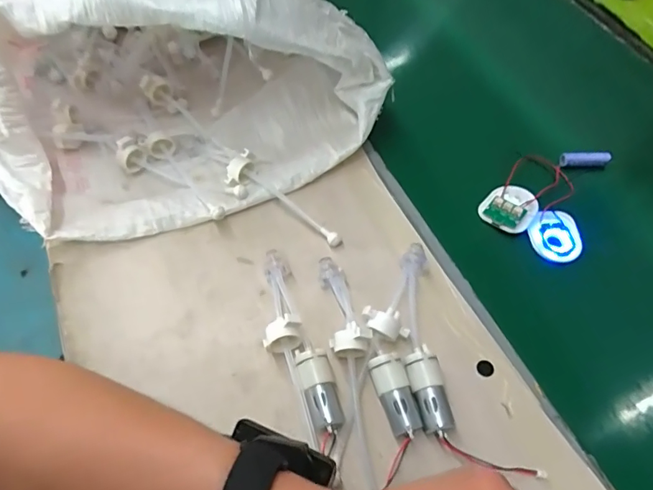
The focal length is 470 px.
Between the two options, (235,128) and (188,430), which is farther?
(235,128)

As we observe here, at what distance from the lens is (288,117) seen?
1.803ft

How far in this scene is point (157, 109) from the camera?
54.9cm

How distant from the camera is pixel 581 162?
511 millimetres

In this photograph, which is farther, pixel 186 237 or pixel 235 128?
pixel 235 128

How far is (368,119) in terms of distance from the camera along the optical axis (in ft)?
1.591

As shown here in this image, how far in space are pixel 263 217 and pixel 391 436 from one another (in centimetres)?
23.8

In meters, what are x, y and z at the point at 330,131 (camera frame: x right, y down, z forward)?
(0.005, -0.130, 0.534)

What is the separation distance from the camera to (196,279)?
1.423 ft

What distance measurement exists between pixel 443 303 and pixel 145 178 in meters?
0.333

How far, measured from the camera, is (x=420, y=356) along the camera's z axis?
36.3cm

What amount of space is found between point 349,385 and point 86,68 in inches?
19.28

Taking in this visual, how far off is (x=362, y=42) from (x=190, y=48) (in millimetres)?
204

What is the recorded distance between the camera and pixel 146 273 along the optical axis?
44.0 cm

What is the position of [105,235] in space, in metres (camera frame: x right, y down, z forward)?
(-0.212, -0.009, 0.446)

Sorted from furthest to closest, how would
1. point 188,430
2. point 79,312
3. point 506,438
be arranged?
point 79,312, point 506,438, point 188,430

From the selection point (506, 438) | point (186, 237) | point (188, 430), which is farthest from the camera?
point (186, 237)

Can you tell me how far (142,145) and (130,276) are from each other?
155 mm

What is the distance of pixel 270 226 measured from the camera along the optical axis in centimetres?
46.3

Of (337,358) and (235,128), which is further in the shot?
(235,128)

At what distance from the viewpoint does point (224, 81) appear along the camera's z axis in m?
0.555

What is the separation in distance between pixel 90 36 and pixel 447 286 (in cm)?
50.5

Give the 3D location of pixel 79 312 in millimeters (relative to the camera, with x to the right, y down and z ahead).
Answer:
(-221, 60, 416)
